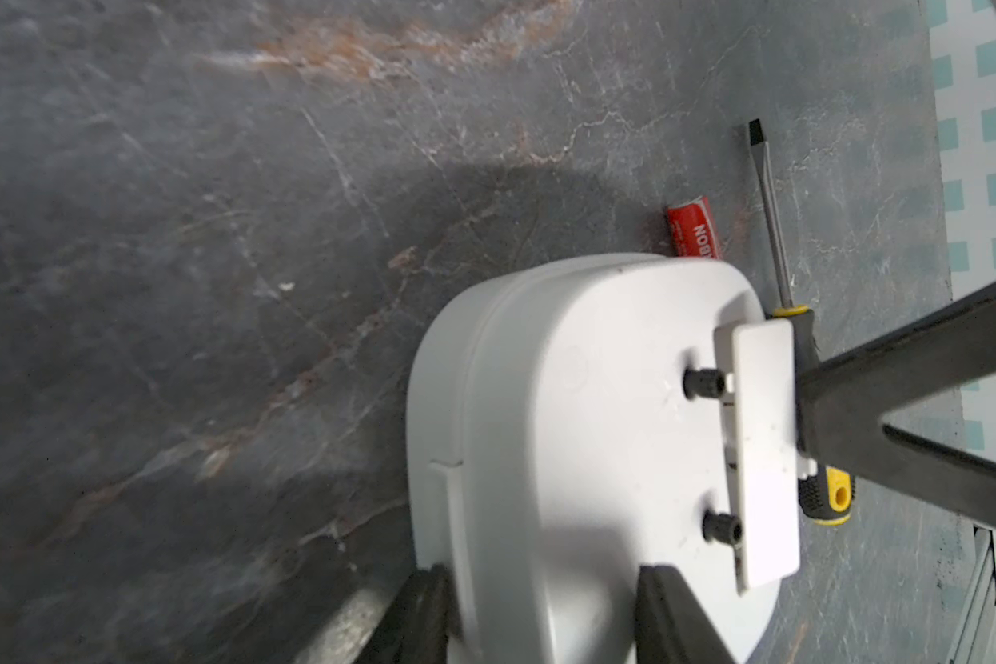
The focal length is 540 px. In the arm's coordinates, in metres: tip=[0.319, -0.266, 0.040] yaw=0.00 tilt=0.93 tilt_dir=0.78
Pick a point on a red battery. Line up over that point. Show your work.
Red battery: pixel (694, 235)
Where the gripper would land: (533, 603)
Gap right in the image ≈ 0.087 m
Gap up in the image ≈ 0.080 m
Image right, in the arm's axes = (cos(yaw), sin(yaw)) = (cos(0.00), sin(0.00)) = (1.000, 0.000)
Image up, in the arm's axes = (-sin(yaw), cos(yaw)) = (0.000, 1.000)
Move = gap right × image right + gap up × image up = 0.087 × (1.000, 0.000) + 0.080 × (0.000, 1.000) = (0.087, 0.080) m
Goal = tip + move = (0.319, -0.266) + (0.087, 0.080) = (0.406, -0.186) m
Distance to move = √(0.087² + 0.080²) = 0.118 m
Already lined up (within 0.02 m)? 0.118 ≥ 0.02, so no
